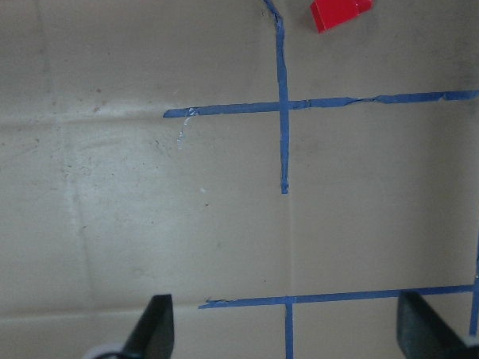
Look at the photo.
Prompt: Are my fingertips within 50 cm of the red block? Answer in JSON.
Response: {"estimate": true}

